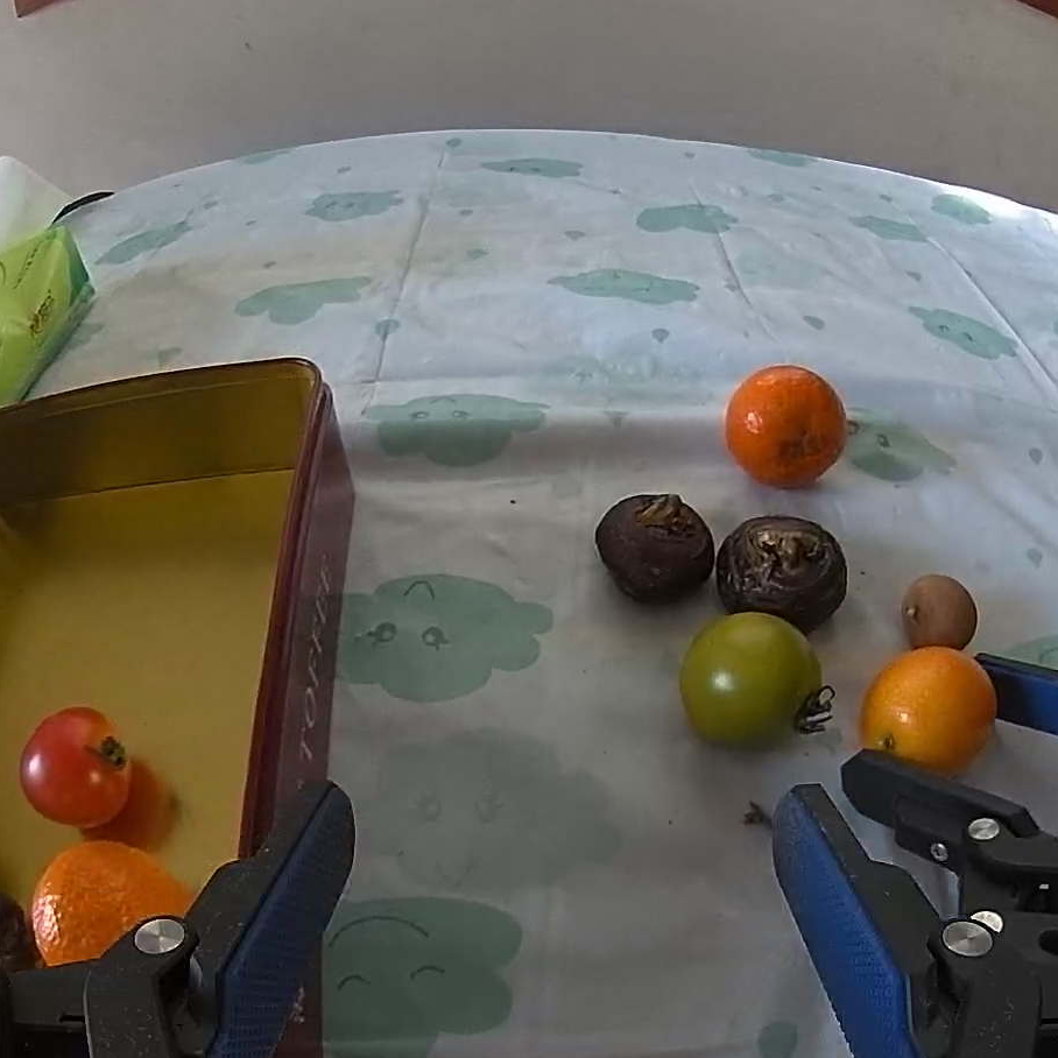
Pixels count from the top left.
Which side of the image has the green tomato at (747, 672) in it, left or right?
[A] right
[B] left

[A] right

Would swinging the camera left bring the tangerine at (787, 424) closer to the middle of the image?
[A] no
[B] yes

[A] no

